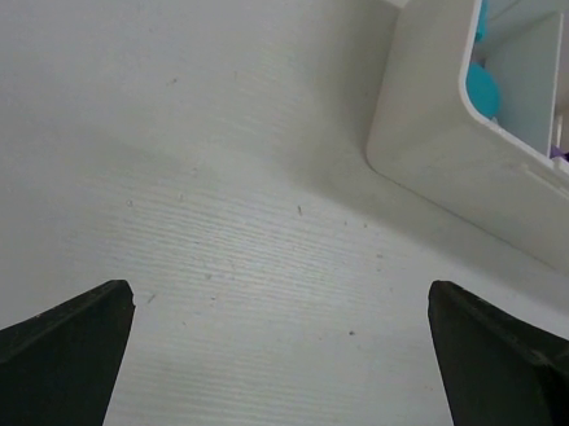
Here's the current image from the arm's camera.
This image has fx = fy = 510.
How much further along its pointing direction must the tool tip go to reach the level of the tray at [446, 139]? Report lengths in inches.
Roughly 4.2 in ahead of the tips.
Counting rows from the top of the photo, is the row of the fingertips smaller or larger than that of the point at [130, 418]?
The row number is smaller for the fingertips.
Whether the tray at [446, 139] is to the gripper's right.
yes
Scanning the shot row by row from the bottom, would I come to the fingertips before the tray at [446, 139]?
Yes.
